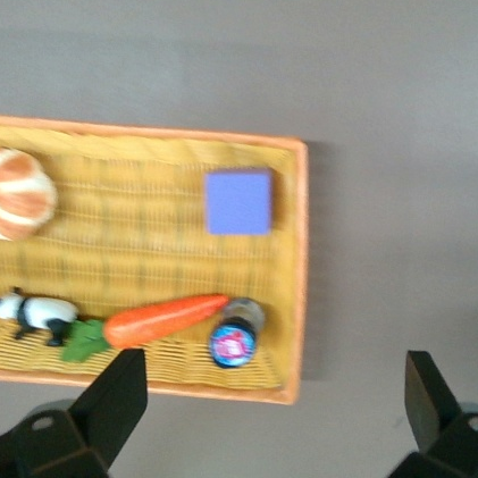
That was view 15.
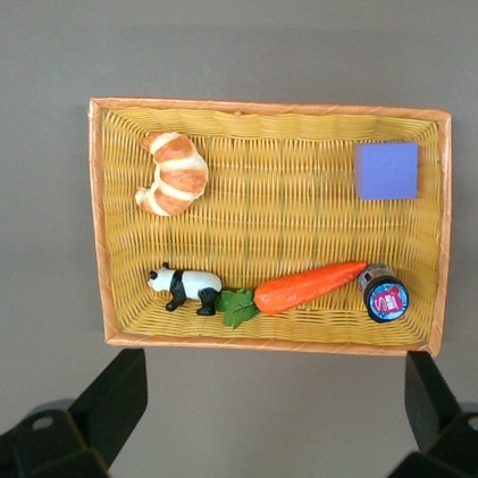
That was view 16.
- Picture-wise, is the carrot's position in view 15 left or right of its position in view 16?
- left
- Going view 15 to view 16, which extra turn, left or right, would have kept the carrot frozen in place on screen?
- right
